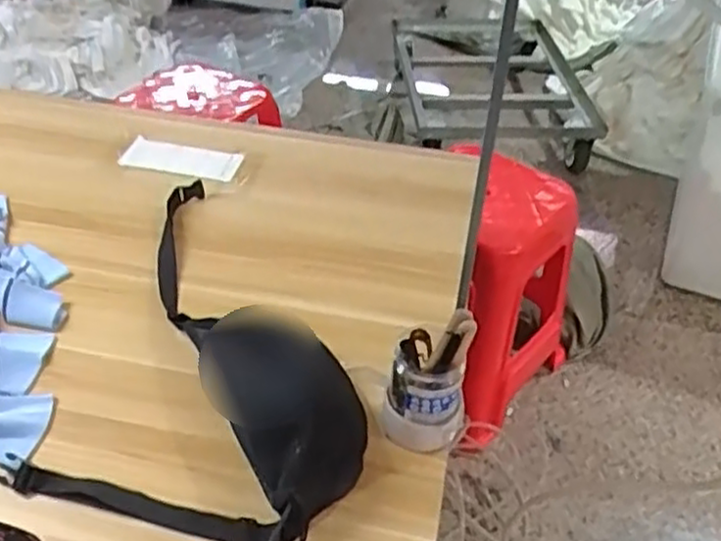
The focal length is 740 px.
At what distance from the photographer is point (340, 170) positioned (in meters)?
1.12

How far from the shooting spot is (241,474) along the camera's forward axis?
76.1 centimetres

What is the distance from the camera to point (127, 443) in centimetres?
76.9

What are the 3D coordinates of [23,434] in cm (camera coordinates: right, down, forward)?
(-35.4, 17.2, 76.2)

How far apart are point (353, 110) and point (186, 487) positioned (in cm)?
197.3

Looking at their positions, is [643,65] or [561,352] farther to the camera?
[643,65]

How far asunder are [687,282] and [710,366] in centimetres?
32.6

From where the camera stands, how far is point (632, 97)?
2507mm

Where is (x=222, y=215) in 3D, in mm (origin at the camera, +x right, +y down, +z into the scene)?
(-196, -79, 1047)

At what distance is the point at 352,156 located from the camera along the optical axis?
1.17 meters

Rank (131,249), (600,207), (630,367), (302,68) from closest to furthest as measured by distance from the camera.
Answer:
(131,249)
(630,367)
(600,207)
(302,68)

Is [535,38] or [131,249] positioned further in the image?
[535,38]

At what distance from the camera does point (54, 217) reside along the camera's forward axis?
104.8 centimetres

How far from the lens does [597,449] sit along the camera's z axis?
1646 millimetres

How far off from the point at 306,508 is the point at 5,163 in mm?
729

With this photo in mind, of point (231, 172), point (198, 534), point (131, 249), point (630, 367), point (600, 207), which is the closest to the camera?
point (198, 534)

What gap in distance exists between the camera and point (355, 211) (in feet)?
3.52

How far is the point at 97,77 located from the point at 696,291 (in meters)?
2.15

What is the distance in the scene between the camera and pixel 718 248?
6.422ft

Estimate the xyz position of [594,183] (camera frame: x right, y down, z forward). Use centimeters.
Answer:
(72.3, -26.9, 232.8)

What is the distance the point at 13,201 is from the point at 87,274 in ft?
0.70

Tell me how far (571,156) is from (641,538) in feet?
4.20

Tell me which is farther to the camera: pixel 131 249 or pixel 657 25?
pixel 657 25
